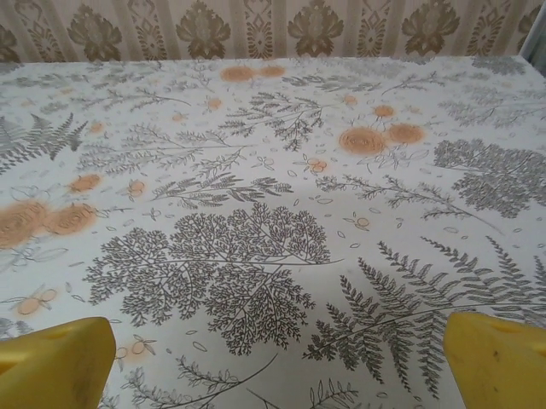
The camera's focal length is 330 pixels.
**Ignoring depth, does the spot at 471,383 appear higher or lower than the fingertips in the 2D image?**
lower

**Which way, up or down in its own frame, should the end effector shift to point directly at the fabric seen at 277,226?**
down

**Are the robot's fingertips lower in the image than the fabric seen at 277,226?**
yes

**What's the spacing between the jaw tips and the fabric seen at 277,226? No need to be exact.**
0.14m

